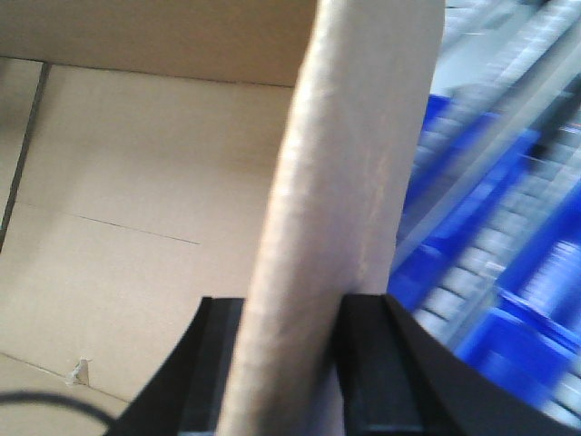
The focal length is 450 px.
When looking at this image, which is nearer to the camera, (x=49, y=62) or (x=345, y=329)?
(x=345, y=329)

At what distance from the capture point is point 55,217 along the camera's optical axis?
0.393m

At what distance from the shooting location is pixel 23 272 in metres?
0.391

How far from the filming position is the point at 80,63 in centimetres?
39.7

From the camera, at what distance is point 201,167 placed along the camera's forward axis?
357mm

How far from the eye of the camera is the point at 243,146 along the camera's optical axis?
1.139 feet

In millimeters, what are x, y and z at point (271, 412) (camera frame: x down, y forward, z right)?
(35, 75, -3)

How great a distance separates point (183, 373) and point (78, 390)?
32.0cm

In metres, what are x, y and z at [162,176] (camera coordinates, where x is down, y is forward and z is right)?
(-0.022, 0.367, -0.105)

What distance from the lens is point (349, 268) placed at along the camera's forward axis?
4.50 inches

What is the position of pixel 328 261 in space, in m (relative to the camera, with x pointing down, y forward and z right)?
(0.012, 0.092, 0.008)

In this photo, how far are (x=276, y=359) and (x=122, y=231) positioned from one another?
0.325 m

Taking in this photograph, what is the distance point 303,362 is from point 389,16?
87 mm

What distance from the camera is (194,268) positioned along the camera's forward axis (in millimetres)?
344

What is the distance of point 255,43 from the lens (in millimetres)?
274

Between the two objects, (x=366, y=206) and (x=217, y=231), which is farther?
(x=217, y=231)

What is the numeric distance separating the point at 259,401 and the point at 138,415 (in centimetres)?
1.9

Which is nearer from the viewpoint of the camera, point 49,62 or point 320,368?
point 320,368

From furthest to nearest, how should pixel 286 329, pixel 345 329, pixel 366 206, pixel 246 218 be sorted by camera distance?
pixel 246 218 > pixel 366 206 > pixel 345 329 > pixel 286 329

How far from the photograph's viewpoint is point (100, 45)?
1.119ft

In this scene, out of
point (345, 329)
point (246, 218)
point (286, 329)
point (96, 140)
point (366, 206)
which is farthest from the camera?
point (96, 140)

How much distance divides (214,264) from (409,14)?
0.805 feet

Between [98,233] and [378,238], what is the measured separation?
0.289 metres
